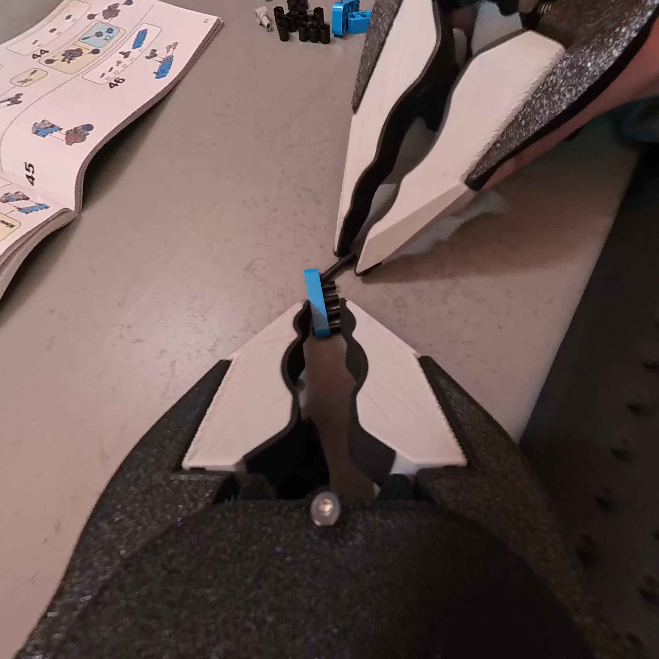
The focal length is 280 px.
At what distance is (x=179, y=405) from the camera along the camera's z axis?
7.7 centimetres

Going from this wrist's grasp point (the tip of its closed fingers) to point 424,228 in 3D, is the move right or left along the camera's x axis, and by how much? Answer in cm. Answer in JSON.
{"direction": "right", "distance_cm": 4.2}

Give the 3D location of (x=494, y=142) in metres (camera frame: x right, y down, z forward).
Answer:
(0.057, -0.065, 0.096)

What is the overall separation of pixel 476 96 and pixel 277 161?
0.123 meters

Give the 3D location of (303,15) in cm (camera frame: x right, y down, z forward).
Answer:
(-1.9, -22.7, 20.0)

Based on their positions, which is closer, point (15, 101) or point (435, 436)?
point (435, 436)

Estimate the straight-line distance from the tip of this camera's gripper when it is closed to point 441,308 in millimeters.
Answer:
62

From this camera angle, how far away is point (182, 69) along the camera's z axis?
0.650ft

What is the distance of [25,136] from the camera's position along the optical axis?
17.0 centimetres

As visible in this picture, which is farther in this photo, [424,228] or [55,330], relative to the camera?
[55,330]

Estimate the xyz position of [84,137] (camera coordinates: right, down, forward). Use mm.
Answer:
(-150, -118, 170)

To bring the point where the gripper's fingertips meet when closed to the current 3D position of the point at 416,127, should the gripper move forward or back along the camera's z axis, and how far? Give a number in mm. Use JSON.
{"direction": "forward", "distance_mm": 31}

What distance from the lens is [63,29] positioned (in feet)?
0.686

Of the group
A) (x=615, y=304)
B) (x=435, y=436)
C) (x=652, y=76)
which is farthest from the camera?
(x=615, y=304)

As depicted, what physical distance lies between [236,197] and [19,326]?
14.3cm

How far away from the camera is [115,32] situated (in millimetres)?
208

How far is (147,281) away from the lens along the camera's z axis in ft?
0.531

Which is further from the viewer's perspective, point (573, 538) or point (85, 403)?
point (85, 403)

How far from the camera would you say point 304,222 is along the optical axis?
16.9cm

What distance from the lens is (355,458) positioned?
78 mm

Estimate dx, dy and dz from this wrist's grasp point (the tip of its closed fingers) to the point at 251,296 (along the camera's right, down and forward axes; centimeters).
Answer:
(-4.5, -0.4, 0.6)

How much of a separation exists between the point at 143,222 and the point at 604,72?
0.214 metres

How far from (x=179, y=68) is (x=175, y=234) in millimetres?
132

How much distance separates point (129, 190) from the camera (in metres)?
0.177

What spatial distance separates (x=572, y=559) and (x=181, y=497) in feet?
0.241

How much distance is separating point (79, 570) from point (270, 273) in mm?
137

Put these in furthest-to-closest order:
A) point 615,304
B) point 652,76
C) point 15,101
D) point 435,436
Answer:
point 15,101, point 615,304, point 652,76, point 435,436
